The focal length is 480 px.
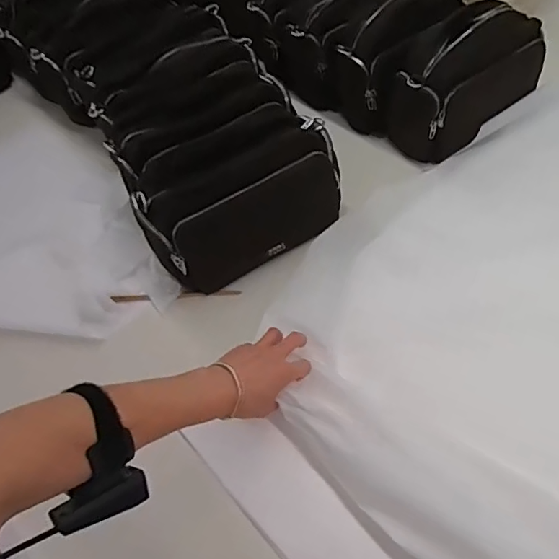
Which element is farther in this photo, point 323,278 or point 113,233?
point 113,233

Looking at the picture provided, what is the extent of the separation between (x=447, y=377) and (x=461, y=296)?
127mm

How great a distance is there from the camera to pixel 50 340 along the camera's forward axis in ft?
2.161

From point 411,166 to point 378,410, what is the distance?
1.342 feet

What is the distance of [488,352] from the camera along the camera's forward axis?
59.0 cm

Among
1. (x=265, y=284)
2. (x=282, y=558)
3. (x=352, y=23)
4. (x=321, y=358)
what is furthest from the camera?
(x=352, y=23)

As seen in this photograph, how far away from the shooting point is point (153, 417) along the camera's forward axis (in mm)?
413

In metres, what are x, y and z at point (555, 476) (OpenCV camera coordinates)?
(0.304, 0.217, 0.487)

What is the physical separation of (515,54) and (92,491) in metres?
0.773

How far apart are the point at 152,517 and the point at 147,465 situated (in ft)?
0.181

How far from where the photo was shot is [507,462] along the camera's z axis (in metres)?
0.502

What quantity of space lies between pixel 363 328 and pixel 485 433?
0.631 feet

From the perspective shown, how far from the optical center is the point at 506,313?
2.027 feet

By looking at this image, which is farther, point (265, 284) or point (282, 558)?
point (265, 284)

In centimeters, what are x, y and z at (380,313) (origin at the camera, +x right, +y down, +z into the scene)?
(13.4, 4.5, 61.7)

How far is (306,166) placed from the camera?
63.0 cm

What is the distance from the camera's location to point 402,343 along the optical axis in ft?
1.942

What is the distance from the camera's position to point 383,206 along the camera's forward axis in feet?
2.353

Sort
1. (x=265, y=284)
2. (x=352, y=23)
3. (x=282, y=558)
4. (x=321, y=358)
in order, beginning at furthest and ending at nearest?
(x=352, y=23)
(x=265, y=284)
(x=321, y=358)
(x=282, y=558)

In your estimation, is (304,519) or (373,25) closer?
(304,519)

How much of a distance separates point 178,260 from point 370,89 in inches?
16.25

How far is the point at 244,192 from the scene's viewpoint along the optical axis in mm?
612

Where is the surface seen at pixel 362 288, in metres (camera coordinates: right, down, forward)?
(0.113, 0.013, 0.633)
